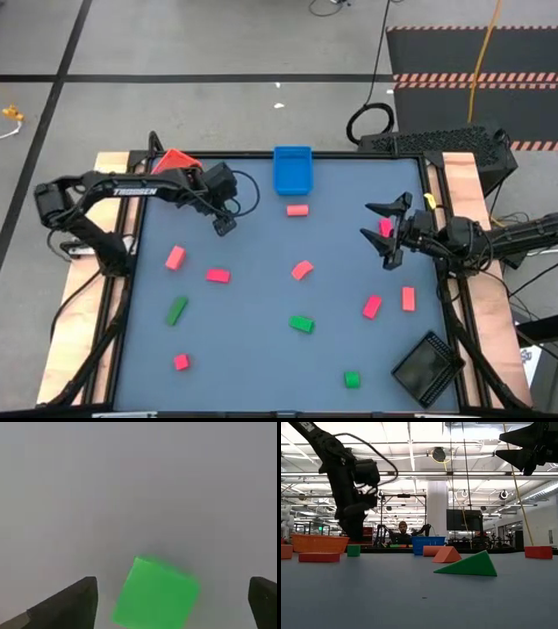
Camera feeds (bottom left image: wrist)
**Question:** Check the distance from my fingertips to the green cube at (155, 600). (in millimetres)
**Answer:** 12 mm

